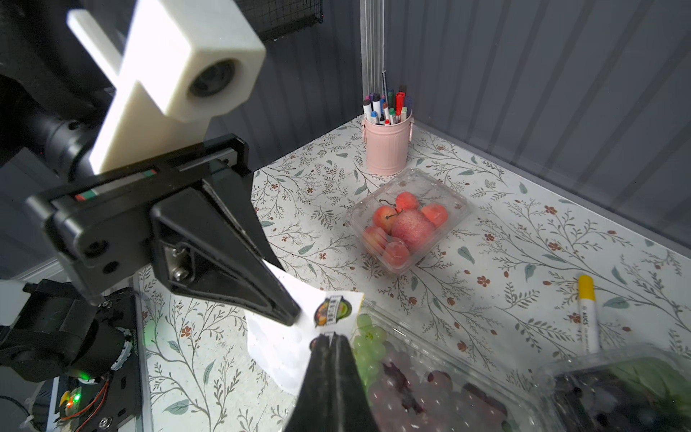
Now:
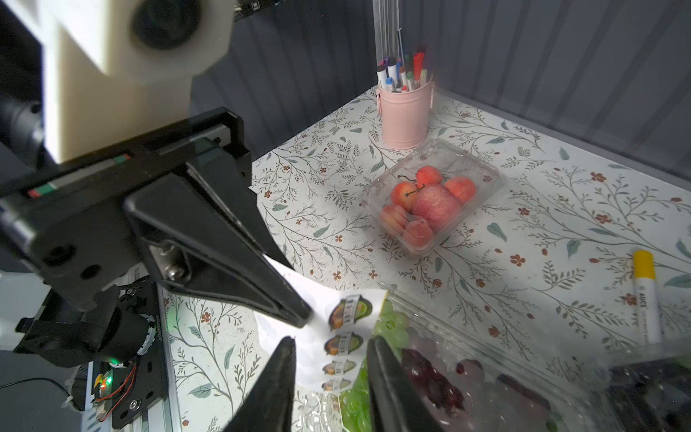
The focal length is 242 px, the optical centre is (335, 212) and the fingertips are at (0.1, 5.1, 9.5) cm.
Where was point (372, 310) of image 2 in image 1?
[352, 311]
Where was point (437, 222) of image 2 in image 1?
[413, 244]
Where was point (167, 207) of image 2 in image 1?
[186, 215]
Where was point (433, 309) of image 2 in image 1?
[409, 324]
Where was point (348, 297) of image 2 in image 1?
[331, 297]
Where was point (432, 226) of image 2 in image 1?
[408, 248]
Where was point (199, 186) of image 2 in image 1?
[212, 199]
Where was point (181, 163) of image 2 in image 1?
[199, 179]
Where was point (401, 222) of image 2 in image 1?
[381, 242]
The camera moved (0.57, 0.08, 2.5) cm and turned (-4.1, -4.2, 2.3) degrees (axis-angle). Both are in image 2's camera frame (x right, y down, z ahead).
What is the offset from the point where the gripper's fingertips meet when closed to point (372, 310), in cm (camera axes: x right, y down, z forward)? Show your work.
Match in image 1: (352, 311)
Lens distortion: small, but non-square pixels can throw off triangulation
Depth ≈ 10.5 cm
Right of the camera ≈ 1.6 cm
Down from the camera ≈ 4.0 cm
Offset = (right, down, depth) − fingertips = (1.6, 4.0, 10.5) − (0.1, 5.1, 9.5) = (1.5, -1.1, 1.0) cm
Between the fingers? maybe
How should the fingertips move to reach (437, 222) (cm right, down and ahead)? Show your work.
Match in image 1: (413, 244)
Lens distortion: small
With the camera's turn undone = (413, 244) rotated by (4.1, 4.2, -2.3) degrees = (433, 224)
Disparity in x = 433 − 437 = -4 px, too small to triangulate
Depth ≈ 31.4 cm
Right of the camera = (x − centre x) × depth ÷ focal length = (437 − 335) × 31.4 ÷ 242 = 13.2 cm
Down from the camera = (y − centre y) × depth ÷ focal length = (222 − 212) × 31.4 ÷ 242 = 1.3 cm
Offset = (right, down, depth) − fingertips = (13.2, 1.3, 31.4) − (0.1, 5.1, 9.5) = (13.1, -3.8, 21.9) cm
Between the fingers? no
